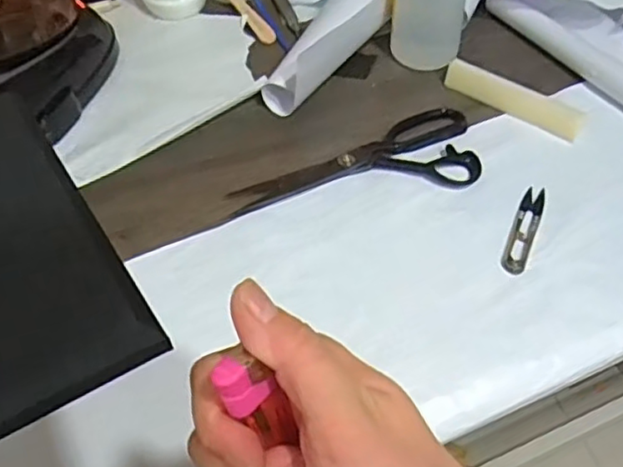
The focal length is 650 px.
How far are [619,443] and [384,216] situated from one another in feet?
2.83

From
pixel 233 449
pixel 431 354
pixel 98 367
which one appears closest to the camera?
pixel 98 367

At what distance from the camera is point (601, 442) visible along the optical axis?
115.9cm

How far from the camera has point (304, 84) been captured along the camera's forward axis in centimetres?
63.3

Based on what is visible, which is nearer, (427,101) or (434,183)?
(434,183)

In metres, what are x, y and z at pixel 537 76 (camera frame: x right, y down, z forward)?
(0.245, -0.171, 0.691)

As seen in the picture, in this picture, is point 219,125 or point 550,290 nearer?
point 550,290

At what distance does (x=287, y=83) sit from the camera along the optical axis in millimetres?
645

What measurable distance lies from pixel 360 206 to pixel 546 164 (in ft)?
0.61

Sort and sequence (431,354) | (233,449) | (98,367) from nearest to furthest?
1. (98,367)
2. (233,449)
3. (431,354)

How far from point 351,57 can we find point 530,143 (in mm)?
225

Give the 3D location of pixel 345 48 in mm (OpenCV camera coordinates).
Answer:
(36, -195, 683)

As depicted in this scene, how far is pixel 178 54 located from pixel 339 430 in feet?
1.97

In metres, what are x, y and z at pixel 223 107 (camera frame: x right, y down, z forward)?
(-0.090, -0.129, 0.674)

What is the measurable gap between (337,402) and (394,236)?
355 mm

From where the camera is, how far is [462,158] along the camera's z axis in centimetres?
61.4

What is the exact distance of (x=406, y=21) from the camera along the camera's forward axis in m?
0.68

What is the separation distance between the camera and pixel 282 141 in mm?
655

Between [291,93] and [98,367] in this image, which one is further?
[291,93]

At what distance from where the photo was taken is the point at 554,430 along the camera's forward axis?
1189 millimetres

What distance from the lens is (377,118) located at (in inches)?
25.95

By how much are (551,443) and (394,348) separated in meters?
0.82

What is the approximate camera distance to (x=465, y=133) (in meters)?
0.64
